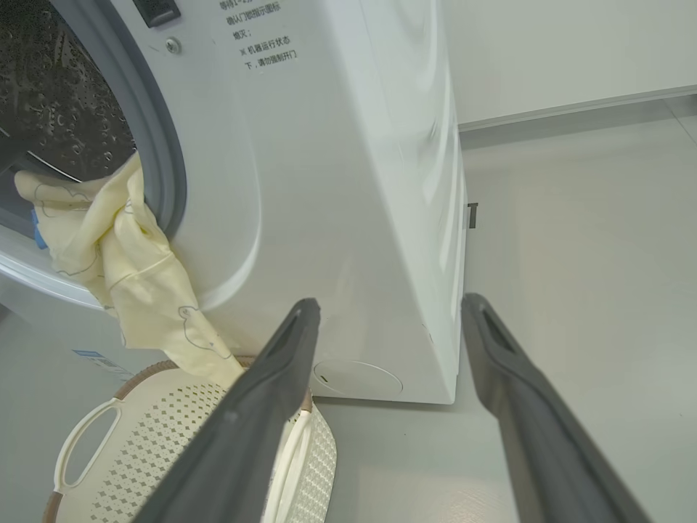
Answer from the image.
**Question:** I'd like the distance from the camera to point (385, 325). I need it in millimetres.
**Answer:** Maybe 318 millimetres.

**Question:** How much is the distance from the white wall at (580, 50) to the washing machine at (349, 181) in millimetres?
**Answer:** Best guess: 631 millimetres.

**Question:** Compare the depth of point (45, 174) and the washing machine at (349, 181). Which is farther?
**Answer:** It's point (45, 174).

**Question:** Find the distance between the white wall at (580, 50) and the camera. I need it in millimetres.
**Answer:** Close to 570 millimetres.

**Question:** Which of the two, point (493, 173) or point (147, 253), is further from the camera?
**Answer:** The more distant is point (493, 173).

